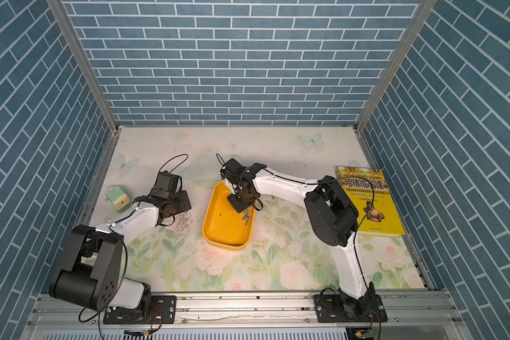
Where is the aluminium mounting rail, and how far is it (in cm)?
(403, 308), 77.0 cm
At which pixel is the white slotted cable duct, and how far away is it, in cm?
(50, 338), 70.9 cm
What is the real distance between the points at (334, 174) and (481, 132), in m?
0.475
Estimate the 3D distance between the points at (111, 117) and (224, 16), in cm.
69.4
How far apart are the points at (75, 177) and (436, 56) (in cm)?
130.0
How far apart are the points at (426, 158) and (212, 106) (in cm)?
83.3
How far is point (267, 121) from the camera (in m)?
1.263
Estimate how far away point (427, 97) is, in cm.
86.4
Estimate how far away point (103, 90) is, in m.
1.113
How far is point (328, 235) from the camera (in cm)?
55.0
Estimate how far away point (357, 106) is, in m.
1.187
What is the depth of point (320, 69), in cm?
103.9
